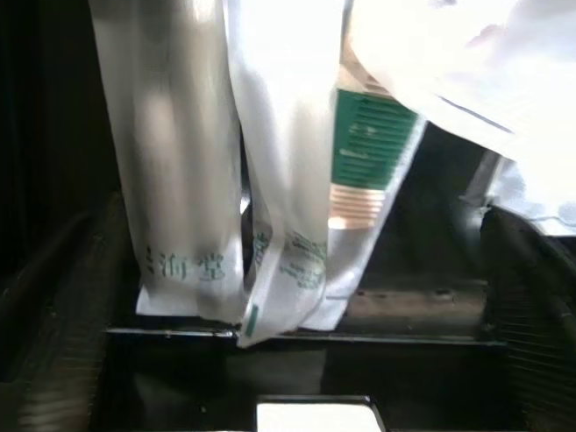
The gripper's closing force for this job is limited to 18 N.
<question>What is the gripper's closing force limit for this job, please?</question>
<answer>18 N</answer>
<question>From pixel (x=438, y=230), how far is the packets @ (x=187, y=143)? [centimetres] Reply in plain English.</question>
<answer>approx 9.3 cm</answer>
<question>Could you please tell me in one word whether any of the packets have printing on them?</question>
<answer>Yes</answer>
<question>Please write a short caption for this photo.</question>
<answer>Pale printed packets against a dark background</answer>
<question>Let me know the depth of the green-banded sachet @ (x=366, y=143). [centimetres] Reply in plain English.</question>
<answer>Roughly 16.5 cm.</answer>
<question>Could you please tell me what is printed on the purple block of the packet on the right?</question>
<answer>The block is green, with pale, blurry text.</answer>
